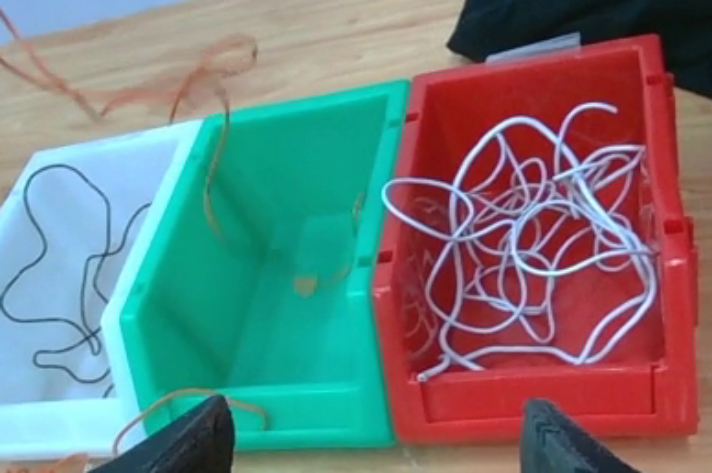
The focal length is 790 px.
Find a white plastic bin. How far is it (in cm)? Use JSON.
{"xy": [30, 409], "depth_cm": 38.7}
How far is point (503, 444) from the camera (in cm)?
34.3
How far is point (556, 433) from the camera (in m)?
0.122
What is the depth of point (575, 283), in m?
0.379
